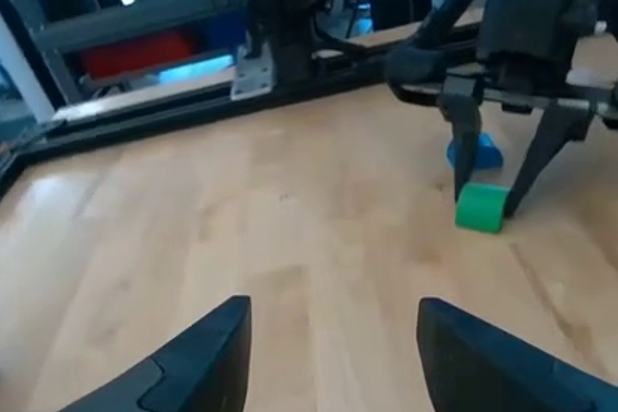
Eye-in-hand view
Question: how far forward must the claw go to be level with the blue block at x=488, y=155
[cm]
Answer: 29.4

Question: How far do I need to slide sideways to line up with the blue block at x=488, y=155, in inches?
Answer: right: 5.8

